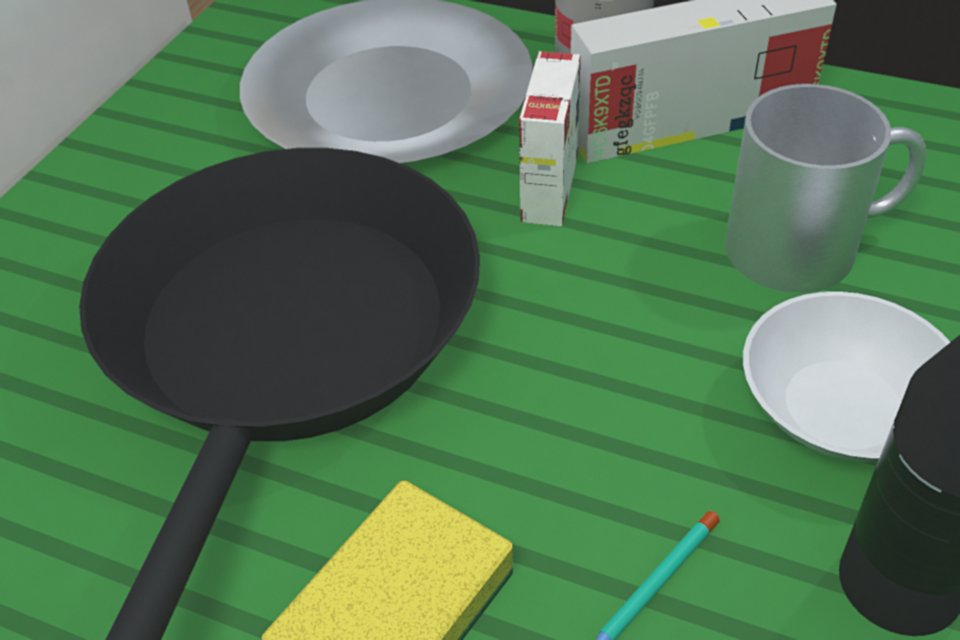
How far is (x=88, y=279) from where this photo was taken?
64.8cm

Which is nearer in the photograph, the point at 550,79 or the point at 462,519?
the point at 462,519

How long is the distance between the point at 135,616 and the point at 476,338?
0.273 metres

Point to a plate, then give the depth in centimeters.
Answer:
(387, 79), 85.5 centimeters

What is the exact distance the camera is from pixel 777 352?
24.62 inches

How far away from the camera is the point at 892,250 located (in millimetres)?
702

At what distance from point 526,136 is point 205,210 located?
0.727 feet

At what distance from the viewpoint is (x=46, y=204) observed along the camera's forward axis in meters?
0.769

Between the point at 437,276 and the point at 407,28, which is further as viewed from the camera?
the point at 407,28

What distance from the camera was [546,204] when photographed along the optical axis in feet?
2.359

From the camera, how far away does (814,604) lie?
1.741 ft

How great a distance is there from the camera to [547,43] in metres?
0.889

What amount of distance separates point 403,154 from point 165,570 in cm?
37.4

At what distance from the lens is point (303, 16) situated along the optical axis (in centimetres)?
93.4

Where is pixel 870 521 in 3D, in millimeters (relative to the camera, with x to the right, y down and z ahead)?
(179, 92, 491)

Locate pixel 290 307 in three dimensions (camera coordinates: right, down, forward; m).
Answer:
(-0.121, -0.008, 0.682)

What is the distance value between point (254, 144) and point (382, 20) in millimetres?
173

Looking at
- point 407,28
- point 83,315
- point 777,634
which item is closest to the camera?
point 777,634
